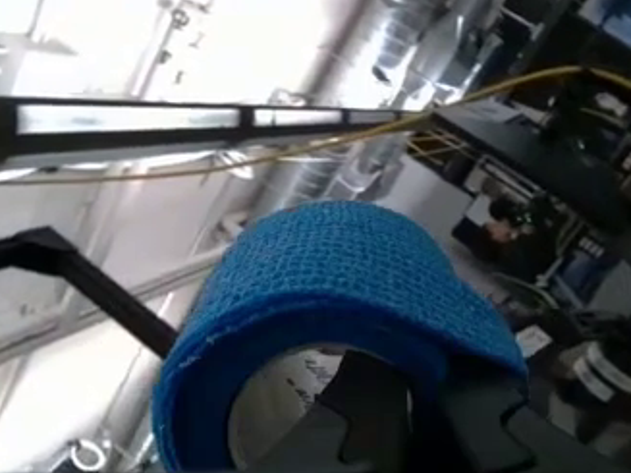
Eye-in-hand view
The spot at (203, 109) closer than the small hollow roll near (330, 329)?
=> no
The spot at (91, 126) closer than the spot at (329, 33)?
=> yes
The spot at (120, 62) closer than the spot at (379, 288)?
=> no
